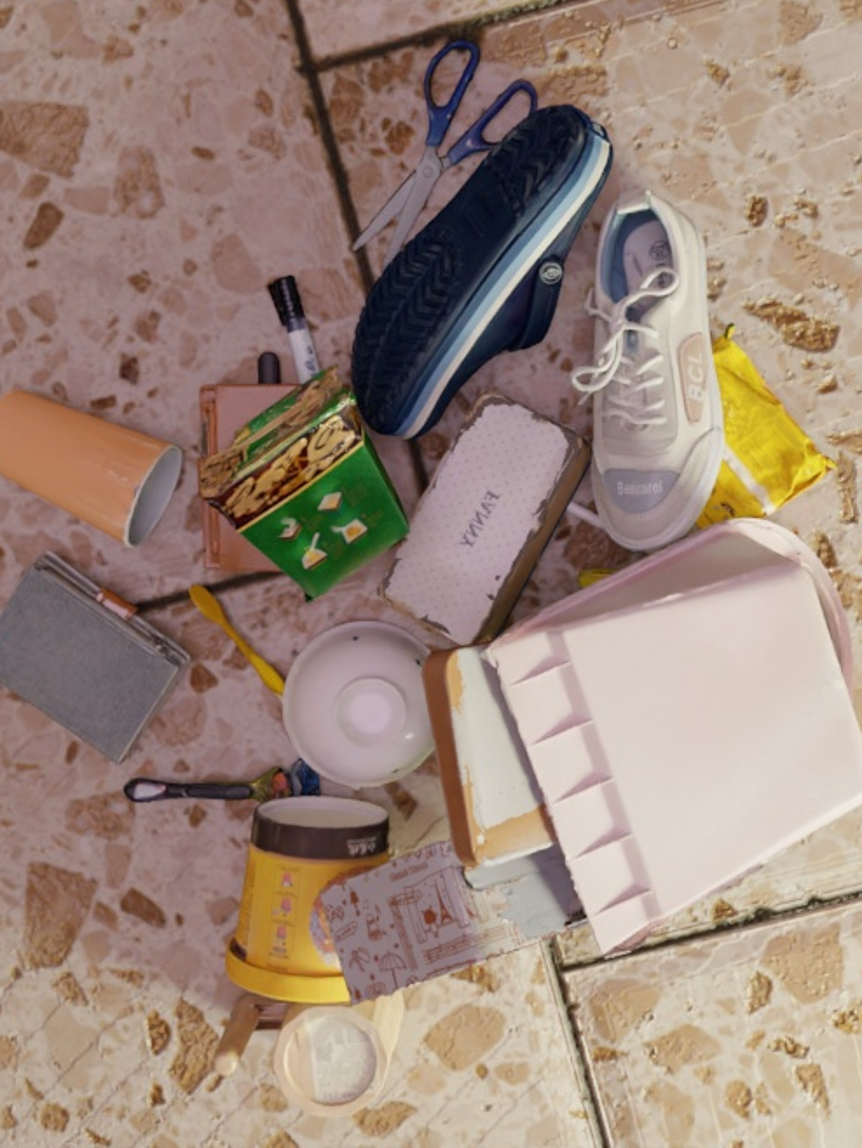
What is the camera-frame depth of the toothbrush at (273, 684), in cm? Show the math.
Edge pixels: (200, 585), (338, 783)
True size parallel to the image plane ≈ 17.3 cm
Size in pixels = √((338 − 200)² + (783 − 585)²) = 241 px
Focal length ≈ 1600 px
Distance from the camera = focal length × true size ÷ size in pixels = 1600 × 17.3 ÷ 241 = 114.9 cm
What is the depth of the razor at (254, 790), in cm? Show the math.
Edge pixels: (124, 796), (320, 777)
True size parallel to the image plane ≈ 14.1 cm
Size in pixels = √((320 − 124)² + (796 − 777)²) = 197 px
Distance from the camera = focal length × true size ÷ size in pixels = 1600 × 14.1 ÷ 197 = 114.5 cm
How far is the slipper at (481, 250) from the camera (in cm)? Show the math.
Edge pixels: (610, 140), (361, 415)
True size parallel to the image plane ≈ 25.2 cm
Size in pixels = √((610 − 361)² + (415 − 140)²) = 371 px
Distance from the camera = focal length × true size ÷ size in pixels = 1600 × 25.2 ÷ 371 = 108.7 cm
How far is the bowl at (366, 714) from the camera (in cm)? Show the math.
Edge pixels: (356, 621), (356, 789)
True size parallel to the image plane ≈ 11.7 cm
Size in pixels = 789 − 621 = 168 px
Distance from the camera = focal length × true size ÷ size in pixels = 1600 × 11.7 ÷ 168 = 111.4 cm
